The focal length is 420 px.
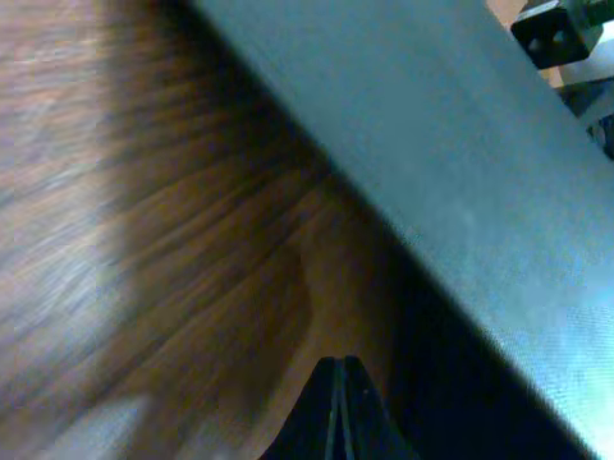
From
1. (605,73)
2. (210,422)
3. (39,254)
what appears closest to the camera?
(39,254)

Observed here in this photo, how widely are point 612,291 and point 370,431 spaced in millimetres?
108

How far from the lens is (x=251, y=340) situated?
96 millimetres

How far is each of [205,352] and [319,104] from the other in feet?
0.178

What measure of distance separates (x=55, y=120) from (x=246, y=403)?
0.067 metres

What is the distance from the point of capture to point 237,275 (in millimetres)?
94

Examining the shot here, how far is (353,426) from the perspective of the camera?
0.204 feet

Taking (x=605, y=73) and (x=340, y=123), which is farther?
(x=605, y=73)

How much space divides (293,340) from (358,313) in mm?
33

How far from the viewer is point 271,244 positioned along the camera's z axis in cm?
10.4

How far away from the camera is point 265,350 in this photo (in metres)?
0.100

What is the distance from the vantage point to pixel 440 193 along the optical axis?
3.54 inches

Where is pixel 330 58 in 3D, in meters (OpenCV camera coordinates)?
(0.005, -0.037, 0.089)

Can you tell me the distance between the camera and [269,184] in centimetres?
10.5

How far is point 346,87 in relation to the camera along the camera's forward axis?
3.43 inches

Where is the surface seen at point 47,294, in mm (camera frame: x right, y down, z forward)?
(-38, 10, 65)

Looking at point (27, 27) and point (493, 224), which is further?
point (493, 224)

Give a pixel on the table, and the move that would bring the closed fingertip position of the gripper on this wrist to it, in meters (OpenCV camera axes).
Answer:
(47,192), offset (-0.046, -0.040, -0.030)
